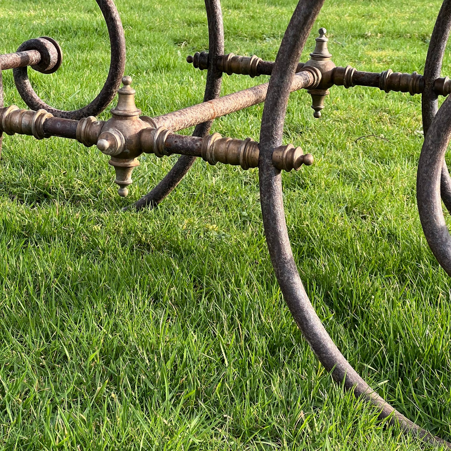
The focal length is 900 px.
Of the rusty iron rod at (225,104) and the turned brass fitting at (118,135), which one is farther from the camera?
The rusty iron rod
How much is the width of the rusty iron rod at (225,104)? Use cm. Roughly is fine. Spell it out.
Three centimetres
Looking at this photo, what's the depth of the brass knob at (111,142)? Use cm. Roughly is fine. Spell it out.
One hundred twenty-seven centimetres
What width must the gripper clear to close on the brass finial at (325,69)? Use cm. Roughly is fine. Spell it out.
Six centimetres
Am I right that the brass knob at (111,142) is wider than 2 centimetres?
Yes
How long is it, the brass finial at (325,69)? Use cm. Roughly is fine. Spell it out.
Seventeen centimetres
